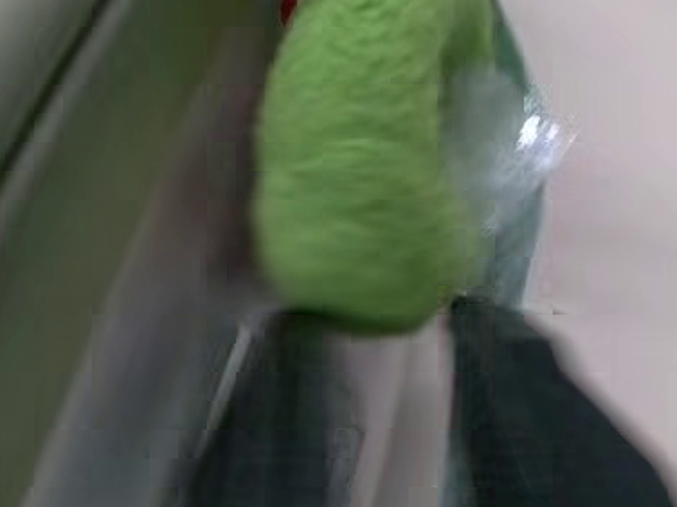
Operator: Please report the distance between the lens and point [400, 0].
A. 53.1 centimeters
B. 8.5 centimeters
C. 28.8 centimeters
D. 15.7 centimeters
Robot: B
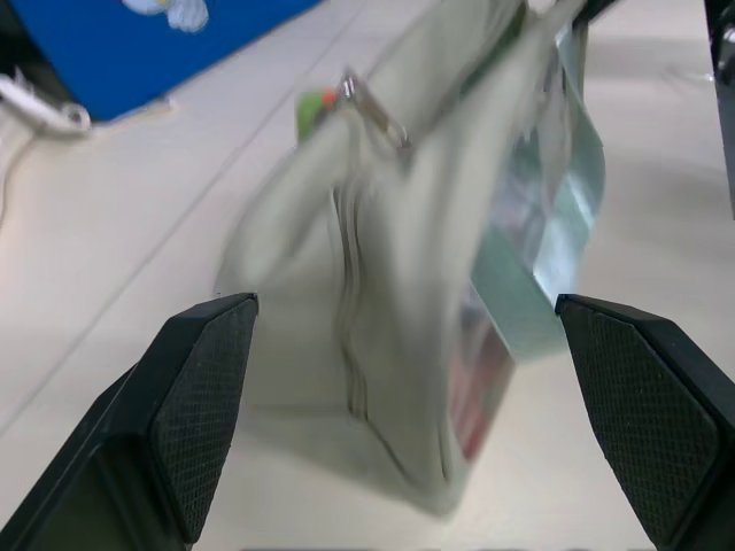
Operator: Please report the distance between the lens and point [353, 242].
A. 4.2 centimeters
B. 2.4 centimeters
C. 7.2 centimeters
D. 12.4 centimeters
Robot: D
